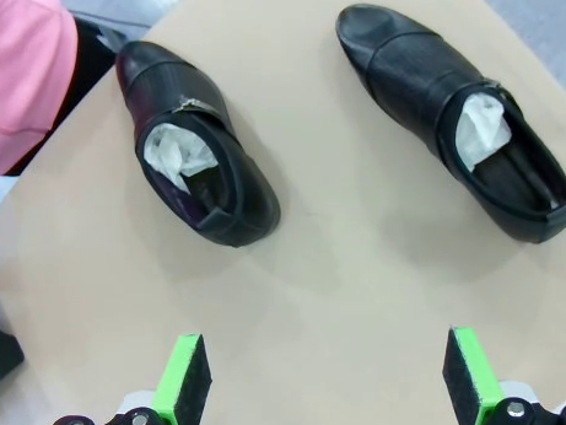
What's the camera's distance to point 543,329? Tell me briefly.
By my estimate, point 543,329 is 13.9 inches from the camera.
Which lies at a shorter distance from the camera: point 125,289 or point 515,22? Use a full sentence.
Of the two, point 125,289 and point 515,22, the one nearest the camera is point 125,289.
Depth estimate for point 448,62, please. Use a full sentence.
From the viewpoint of this photo, point 448,62 is 12.9 inches away.
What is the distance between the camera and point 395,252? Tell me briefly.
By my estimate, point 395,252 is 15.7 inches from the camera.
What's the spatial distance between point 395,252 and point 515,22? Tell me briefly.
The 3D distance between point 395,252 and point 515,22 comes to 45.4 inches.
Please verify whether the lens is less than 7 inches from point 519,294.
no
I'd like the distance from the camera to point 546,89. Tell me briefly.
From the lens, point 546,89 is about 14.1 inches away.
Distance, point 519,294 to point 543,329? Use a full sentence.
Point 543,329 lies at a distance from point 519,294 of about 1.7 inches.
